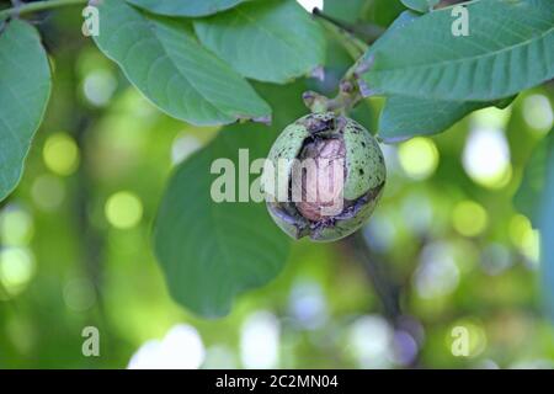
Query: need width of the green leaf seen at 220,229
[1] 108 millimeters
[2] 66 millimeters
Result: [2] 66 millimeters
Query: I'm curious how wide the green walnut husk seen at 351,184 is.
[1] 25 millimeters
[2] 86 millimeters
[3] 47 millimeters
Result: [3] 47 millimeters
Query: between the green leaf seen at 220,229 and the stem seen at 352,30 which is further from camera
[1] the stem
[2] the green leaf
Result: [2] the green leaf
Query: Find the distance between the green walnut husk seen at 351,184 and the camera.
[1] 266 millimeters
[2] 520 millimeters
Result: [2] 520 millimeters
